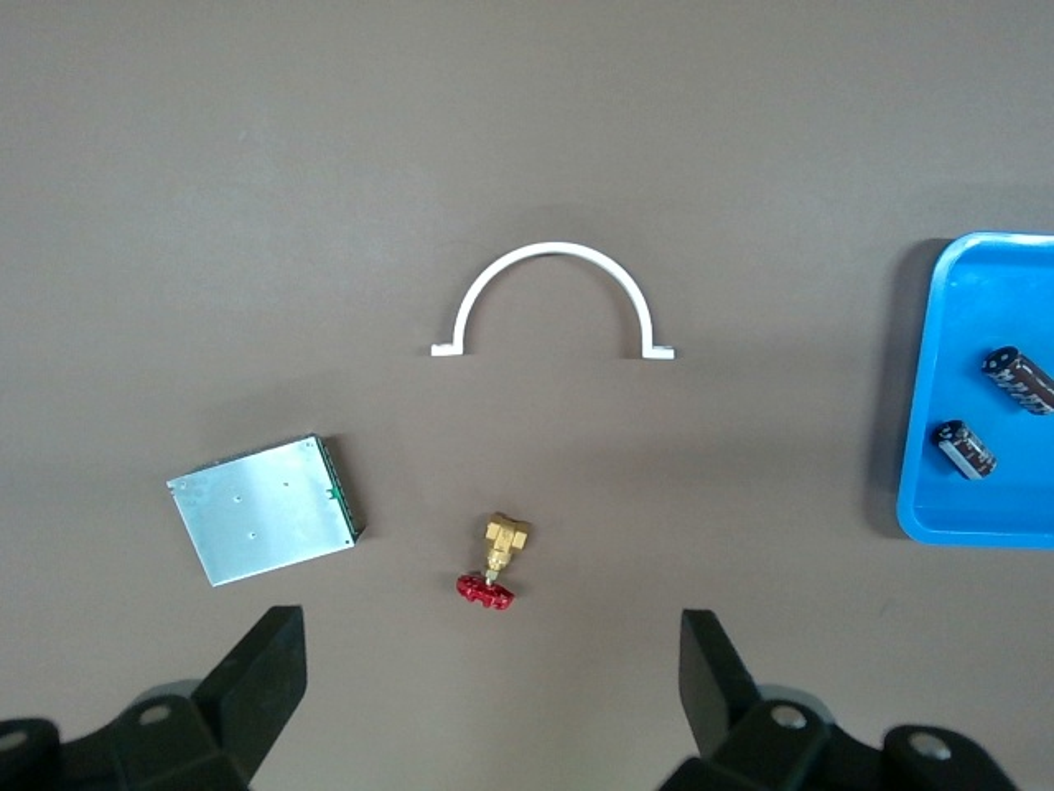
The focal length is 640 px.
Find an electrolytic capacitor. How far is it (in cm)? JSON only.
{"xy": [952, 435], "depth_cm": 53.6}
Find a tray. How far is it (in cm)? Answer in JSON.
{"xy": [993, 279], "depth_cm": 53.8}
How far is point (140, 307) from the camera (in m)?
0.53
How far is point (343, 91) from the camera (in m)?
0.50
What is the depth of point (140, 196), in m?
0.51
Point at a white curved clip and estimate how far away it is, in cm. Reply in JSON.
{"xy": [550, 248], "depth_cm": 50.5}
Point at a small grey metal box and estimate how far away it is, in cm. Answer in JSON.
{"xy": [265, 510], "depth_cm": 52.5}
